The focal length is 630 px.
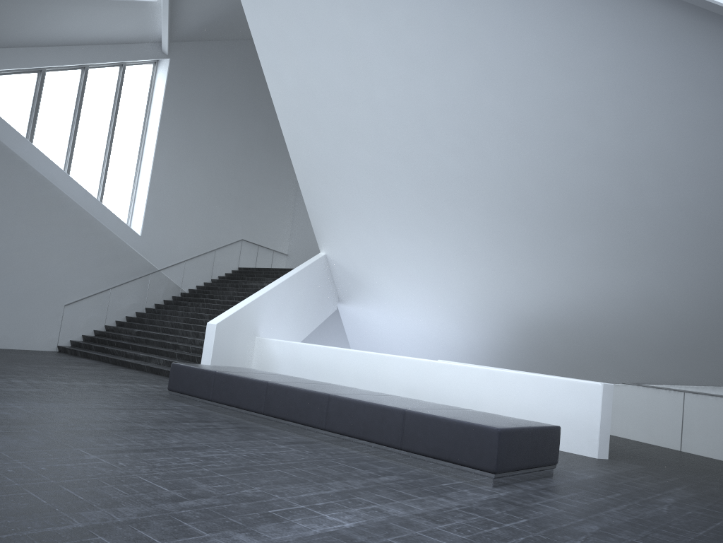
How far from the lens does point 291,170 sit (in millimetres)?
27281

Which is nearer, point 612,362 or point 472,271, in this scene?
point 612,362

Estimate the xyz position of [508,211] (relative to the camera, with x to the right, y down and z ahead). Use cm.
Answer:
(278, -112, 1181)

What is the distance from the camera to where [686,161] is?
28.4 ft

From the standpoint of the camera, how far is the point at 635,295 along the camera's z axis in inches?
434

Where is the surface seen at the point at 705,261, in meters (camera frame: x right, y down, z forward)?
(5.25, -0.16, 9.55)

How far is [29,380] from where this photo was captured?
390 inches

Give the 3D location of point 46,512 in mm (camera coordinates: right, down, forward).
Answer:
(-1871, 1430, 3724)

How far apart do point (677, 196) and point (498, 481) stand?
213 inches

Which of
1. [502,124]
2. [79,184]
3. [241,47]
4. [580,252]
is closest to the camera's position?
[502,124]

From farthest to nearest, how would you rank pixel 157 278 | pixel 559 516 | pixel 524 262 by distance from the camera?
1. pixel 157 278
2. pixel 524 262
3. pixel 559 516

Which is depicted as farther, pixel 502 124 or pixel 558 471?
pixel 502 124

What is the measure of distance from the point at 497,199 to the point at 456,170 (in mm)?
968

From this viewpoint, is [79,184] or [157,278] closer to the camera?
[79,184]

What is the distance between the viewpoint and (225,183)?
915 inches

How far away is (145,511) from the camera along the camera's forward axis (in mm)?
3972

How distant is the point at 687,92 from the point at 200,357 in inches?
419

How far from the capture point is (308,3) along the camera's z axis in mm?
11692

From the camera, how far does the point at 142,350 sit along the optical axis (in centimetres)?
1568

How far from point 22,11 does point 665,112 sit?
13.7 metres

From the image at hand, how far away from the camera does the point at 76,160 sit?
18.0m

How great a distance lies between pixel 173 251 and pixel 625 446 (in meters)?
15.2

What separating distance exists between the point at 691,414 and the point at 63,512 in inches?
438
